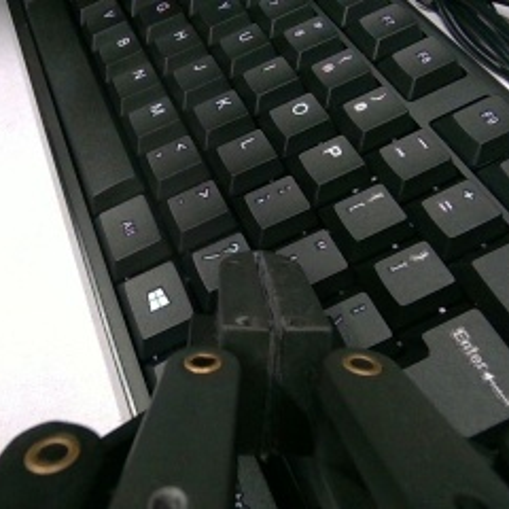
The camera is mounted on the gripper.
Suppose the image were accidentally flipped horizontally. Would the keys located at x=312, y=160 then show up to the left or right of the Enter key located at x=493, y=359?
Right.
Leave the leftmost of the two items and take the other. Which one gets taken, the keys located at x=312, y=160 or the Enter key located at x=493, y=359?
The Enter key.
